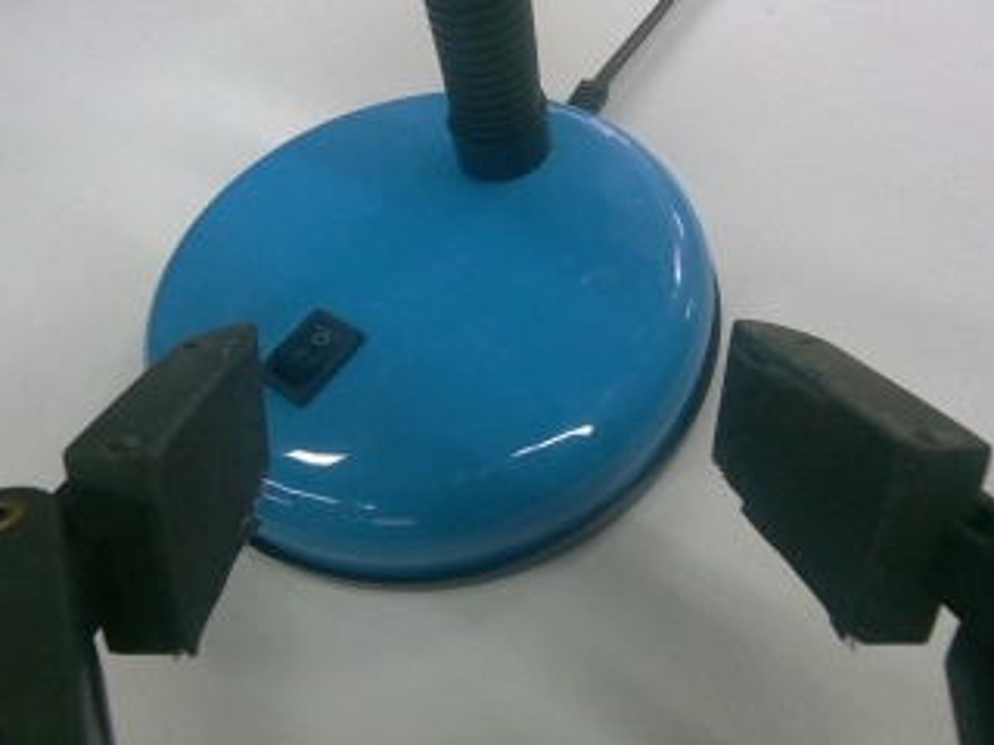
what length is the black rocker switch 0.021 meters.
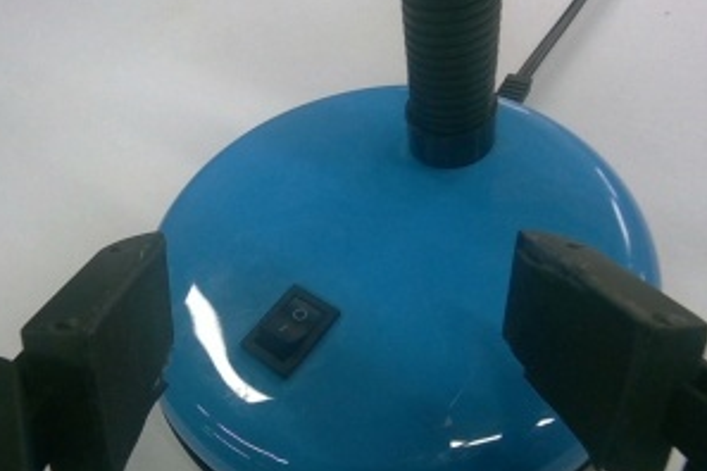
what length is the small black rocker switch 0.021 meters.
